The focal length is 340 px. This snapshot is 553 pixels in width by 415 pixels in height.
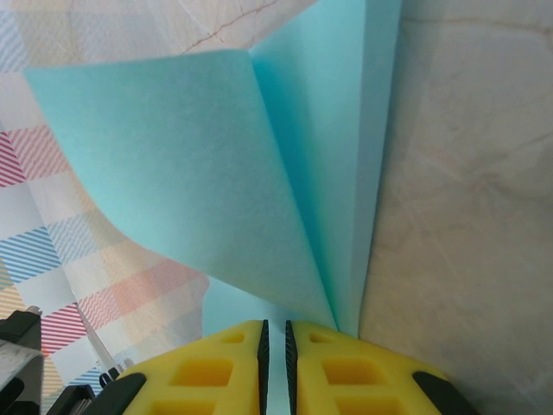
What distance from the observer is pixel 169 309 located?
0.18 m

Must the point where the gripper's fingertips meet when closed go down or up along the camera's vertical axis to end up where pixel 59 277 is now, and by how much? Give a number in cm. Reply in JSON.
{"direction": "down", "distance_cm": 10.0}

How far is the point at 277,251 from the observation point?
0.236ft

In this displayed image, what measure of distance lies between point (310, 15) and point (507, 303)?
0.174ft

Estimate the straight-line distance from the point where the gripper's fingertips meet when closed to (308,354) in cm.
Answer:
2.4

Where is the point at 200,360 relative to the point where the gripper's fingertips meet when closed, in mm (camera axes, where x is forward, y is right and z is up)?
(-23, -16, 4)

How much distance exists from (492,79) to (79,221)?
1.085 feet

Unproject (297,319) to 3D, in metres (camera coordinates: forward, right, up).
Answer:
(0.088, 0.007, -0.029)

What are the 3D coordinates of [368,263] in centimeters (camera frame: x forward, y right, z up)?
(6.7, 1.9, -1.1)

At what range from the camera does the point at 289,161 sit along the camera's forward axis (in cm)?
6.8

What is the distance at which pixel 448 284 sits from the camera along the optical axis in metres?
0.06

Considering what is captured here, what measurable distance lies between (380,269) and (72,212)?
33.0 cm

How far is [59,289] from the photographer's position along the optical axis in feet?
2.19

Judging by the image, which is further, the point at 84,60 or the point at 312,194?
the point at 84,60

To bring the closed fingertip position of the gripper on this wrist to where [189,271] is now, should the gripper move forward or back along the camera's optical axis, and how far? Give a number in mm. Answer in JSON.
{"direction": "forward", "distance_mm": 48}

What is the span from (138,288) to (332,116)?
203 mm

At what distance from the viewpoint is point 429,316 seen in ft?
0.20

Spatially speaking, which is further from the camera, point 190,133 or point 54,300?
point 54,300

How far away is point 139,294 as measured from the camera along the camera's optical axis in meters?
0.23

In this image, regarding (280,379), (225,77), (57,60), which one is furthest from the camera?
(57,60)

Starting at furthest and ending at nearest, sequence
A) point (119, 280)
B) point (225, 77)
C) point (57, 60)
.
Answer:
point (119, 280) > point (57, 60) > point (225, 77)

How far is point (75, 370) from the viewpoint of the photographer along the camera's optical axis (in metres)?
0.72

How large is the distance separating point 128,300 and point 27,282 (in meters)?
0.50

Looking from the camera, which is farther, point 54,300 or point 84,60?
point 54,300

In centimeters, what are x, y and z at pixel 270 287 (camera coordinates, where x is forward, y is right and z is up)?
(7.8, -0.1, -1.8)

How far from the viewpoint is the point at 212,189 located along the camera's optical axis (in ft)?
0.22

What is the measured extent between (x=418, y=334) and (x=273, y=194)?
0.04 metres
